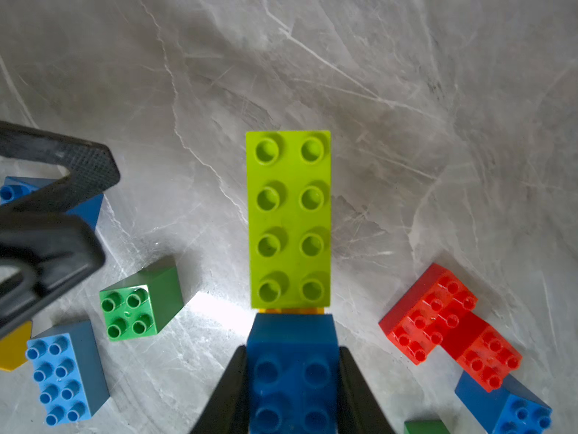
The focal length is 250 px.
### Which horizontal and vertical shift centers the end effector on the lime-green brick @ (x=288, y=157)? Measure in centimeters. Return JSON. Count right and down as positive.
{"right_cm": -0.3, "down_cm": -6.6}

### Along the gripper's axis, how far is the square blue brick @ (x=510, y=412) ahead of the jaws? Measure in centimeters. Return JSON.
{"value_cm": 3.2}

### Say the move that gets the fingers lined up with the square blue brick @ (x=510, y=412). Measure in centimeters. Return JSON. Use signs: + is right and down.
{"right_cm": 14.4, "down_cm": 9.2}

